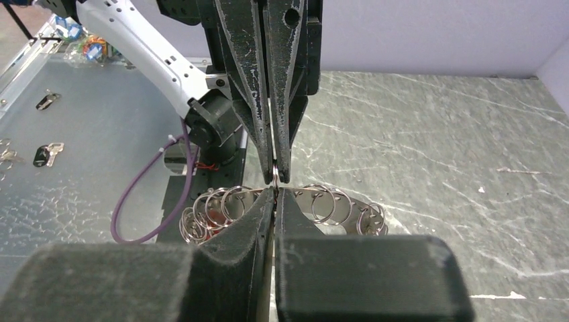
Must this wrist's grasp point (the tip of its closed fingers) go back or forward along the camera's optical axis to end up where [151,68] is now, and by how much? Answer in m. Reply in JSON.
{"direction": "forward", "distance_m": 0.257}

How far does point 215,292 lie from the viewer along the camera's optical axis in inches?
1.66

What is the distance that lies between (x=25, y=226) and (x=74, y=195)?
0.077m

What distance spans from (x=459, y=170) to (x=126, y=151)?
0.632 m

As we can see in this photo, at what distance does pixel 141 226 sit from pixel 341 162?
36.0 cm

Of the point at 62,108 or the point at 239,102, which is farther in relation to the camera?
the point at 62,108

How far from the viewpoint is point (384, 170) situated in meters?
0.543

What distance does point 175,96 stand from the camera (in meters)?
0.418

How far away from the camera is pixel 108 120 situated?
1.930 feet

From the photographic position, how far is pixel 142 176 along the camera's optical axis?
51.5cm

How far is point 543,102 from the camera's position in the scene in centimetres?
66.9

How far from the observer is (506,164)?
1.842 feet

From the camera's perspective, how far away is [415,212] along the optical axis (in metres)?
0.495

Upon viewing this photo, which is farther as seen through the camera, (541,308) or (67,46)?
(67,46)

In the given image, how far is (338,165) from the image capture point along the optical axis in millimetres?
546

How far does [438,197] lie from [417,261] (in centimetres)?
54.5

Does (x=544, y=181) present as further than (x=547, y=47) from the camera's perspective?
No

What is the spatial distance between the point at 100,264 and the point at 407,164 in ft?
1.890

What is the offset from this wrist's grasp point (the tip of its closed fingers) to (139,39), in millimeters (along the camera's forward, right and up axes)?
(247, -201, 183)

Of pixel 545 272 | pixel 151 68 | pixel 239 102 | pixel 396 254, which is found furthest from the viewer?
pixel 545 272

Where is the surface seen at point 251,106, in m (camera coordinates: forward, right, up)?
(0.146, -0.019, 0.027)

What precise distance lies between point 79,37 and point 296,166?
65.1cm

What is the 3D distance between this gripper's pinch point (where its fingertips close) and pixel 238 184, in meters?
0.369

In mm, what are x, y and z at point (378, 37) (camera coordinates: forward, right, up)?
(663, 204, 280)

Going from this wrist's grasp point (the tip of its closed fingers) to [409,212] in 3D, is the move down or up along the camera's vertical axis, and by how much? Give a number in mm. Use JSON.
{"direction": "down", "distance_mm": 71}

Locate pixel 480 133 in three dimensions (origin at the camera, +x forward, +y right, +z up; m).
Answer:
(0.605, 0.398, 0.054)

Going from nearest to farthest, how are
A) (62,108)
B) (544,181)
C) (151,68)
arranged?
1. (151,68)
2. (544,181)
3. (62,108)
